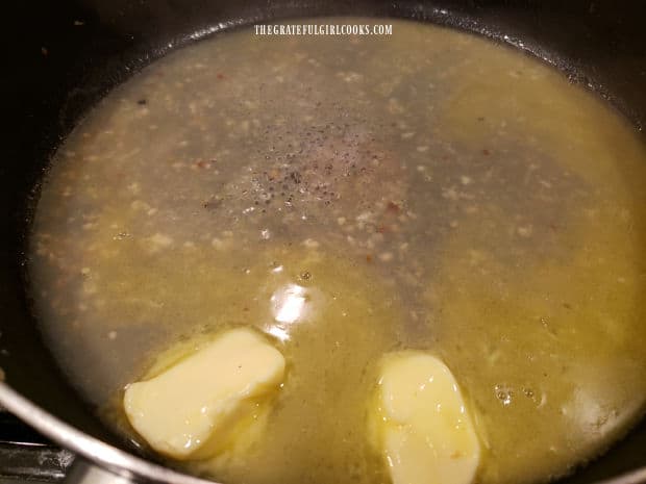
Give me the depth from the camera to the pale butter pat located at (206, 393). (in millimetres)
about 263 mm
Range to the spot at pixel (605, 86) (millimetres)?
about 371 mm
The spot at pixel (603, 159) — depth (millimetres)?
about 341 mm
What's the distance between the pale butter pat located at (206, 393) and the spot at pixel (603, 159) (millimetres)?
about 174 mm
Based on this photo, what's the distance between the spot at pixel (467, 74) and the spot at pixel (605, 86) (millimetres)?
about 55 mm
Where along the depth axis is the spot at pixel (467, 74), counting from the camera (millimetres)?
about 373 mm
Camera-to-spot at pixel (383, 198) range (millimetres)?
about 327 mm
